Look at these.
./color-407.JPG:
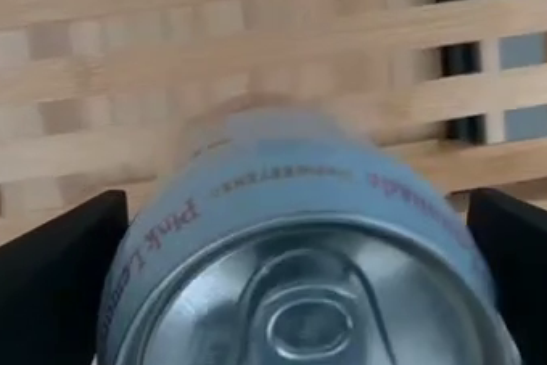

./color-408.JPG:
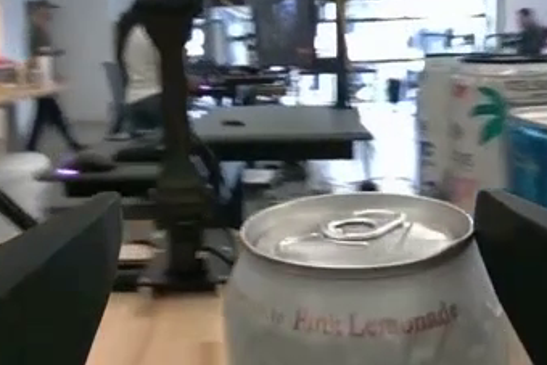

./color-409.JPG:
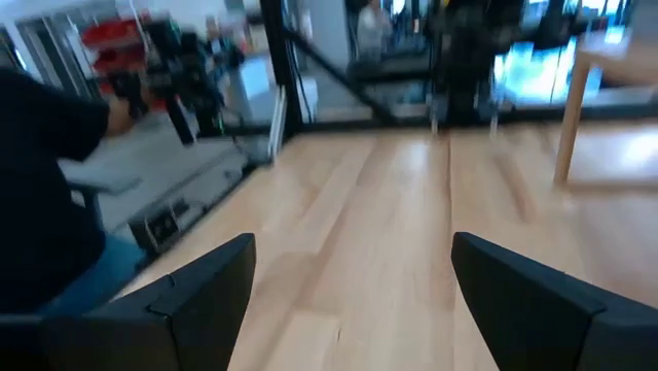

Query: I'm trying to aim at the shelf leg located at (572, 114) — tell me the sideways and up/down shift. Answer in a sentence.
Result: 26.9 cm right and 0.1 cm up should do it.
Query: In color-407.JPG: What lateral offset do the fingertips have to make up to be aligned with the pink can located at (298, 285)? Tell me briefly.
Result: Approximately 0.4 cm left.
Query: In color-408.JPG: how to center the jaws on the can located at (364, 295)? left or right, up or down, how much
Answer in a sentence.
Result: The offset is 1.2 cm right and 1.6 cm down.
